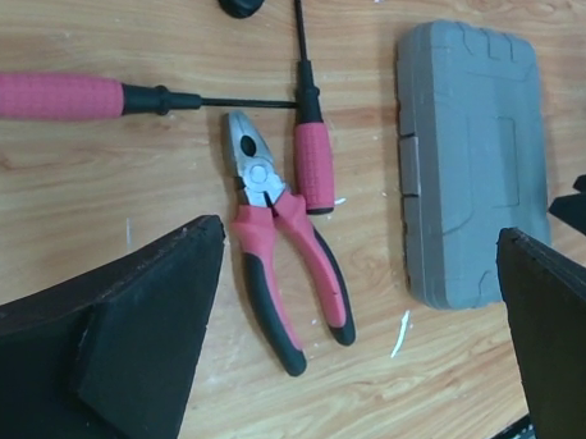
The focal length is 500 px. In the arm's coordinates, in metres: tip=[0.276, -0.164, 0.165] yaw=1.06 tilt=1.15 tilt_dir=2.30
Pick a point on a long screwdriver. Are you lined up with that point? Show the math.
Long screwdriver: at (314, 150)
Where the gripper would land, going straight down: (195, 239)
Error right in the image ≈ 0.062 m
Error up in the image ≈ 0.055 m
Image right, in the arm's axes = (cos(yaw), sin(yaw)) = (cos(1.06), sin(1.06)) = (0.489, 0.872)
Image up, in the arm's axes = (-sin(yaw), cos(yaw)) = (-0.872, 0.489)
Move = error right · image right + error up · image up = 0.062 · (0.489, 0.872) + 0.055 · (-0.872, 0.489) = (-0.018, 0.081) m
New position = tip + move = (0.276, -0.164) + (-0.018, 0.081) = (0.258, -0.083) m
Length of the move = √((-0.018)² + 0.081²) = 0.083 m
Lined up (within 0.02 m)? 0.083 ≥ 0.02, so no
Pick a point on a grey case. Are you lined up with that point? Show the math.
Grey case: at (472, 137)
Where the gripper would land, going straight down: (195, 239)
Error right in the image ≈ 0.170 m
Error up in the image ≈ 0.076 m
Image right, in the arm's axes = (cos(yaw), sin(yaw)) = (cos(1.06), sin(1.06)) = (0.489, 0.872)
Image up, in the arm's axes = (-sin(yaw), cos(yaw)) = (-0.872, 0.489)
Move = error right · image right + error up · image up = 0.170 · (0.489, 0.872) + 0.076 · (-0.872, 0.489) = (0.017, 0.185) m
New position = tip + move = (0.276, -0.164) + (0.017, 0.185) = (0.293, 0.021) m
Length of the move = √(0.017² + 0.185²) = 0.186 m
Lined up (within 0.02 m)? 0.186 ≥ 0.02, so no
